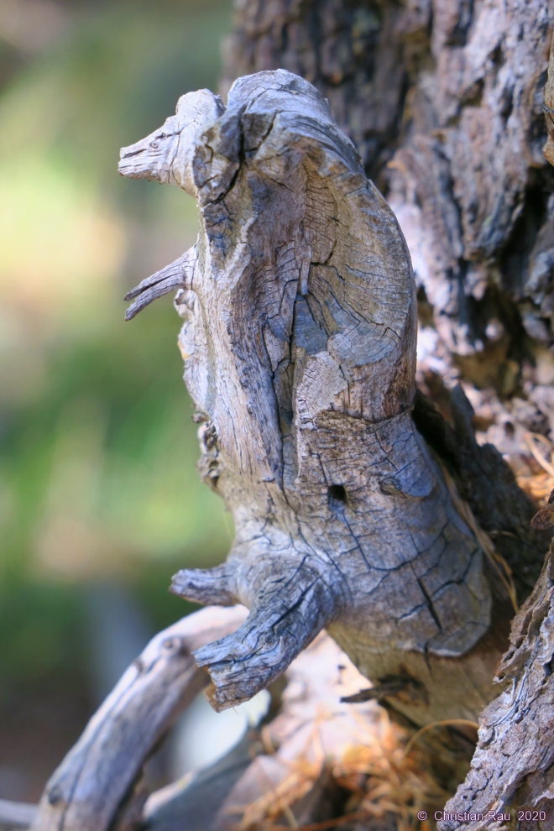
depth reading for the point at <242, 251> ... 346 mm.
depth reading for the weathered wood sculpture ... 362 mm.
the point at <293, 355> vs the point at <372, 661> farther ... The point at <372, 661>.
the point at <419, 582> depth from viewpoint ... 404 mm.
estimated 3D distance, the weathered wood sculpture at <310, 407> to the point at <419, 582> ... 112 mm.
the point at <372, 661> ↔ the point at <242, 251> distance ... 234 mm.
